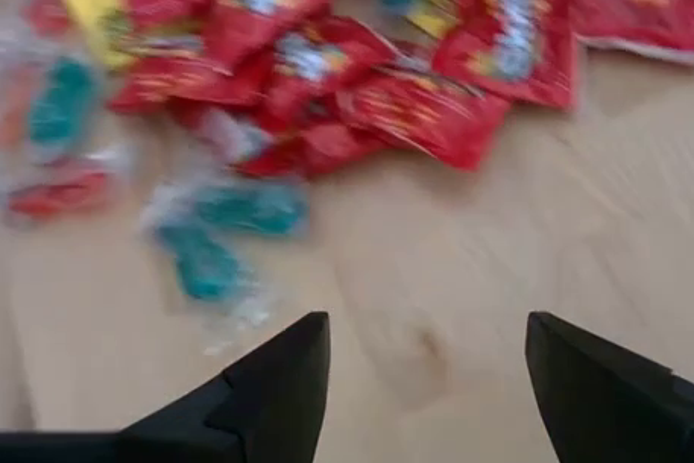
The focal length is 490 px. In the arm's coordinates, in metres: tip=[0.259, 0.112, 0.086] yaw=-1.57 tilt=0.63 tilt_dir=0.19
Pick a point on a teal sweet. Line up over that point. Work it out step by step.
Teal sweet: at (64, 103)
Going straight down, the gripper lands at: (441, 348)
Error right in the image: about -0.178 m
Error up in the image: about 0.116 m
Image right, in the arm's axes = (cos(yaw), sin(yaw)) = (cos(-1.57), sin(-1.57)) = (0.001, -1.000)
Image up, in the arm's axes = (-sin(yaw), cos(yaw)) = (1.000, 0.001)
Move = error right * image right + error up * image up = -0.178 * (0.001, -1.000) + 0.116 * (1.000, 0.001) = (0.116, 0.178) m
Target = tip + move = (0.259, 0.112) + (0.116, 0.178) = (0.375, 0.290) m
Distance to move = sqrt(0.116^2 + 0.178^2) = 0.212 m
Lined up to begin with (within 0.02 m)? 0.212 >= 0.02, so no
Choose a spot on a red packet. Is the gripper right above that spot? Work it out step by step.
Red packet: at (647, 11)
Going straight down, the gripper lands at: (441, 348)
Error right in the image: about 0.099 m
Error up in the image: about 0.152 m
Image right, in the arm's axes = (cos(yaw), sin(yaw)) = (cos(-1.57), sin(-1.57)) = (0.001, -1.000)
Image up, in the arm's axes = (-sin(yaw), cos(yaw)) = (1.000, 0.001)
Move = error right * image right + error up * image up = 0.099 * (0.001, -1.000) + 0.152 * (1.000, 0.001) = (0.152, -0.099) m
Target = tip + move = (0.259, 0.112) + (0.152, -0.099) = (0.411, 0.013) m
Distance to move = sqrt(0.152^2 + (-0.099)^2) = 0.181 m
Lined up (within 0.02 m)? 0.181 >= 0.02, so no
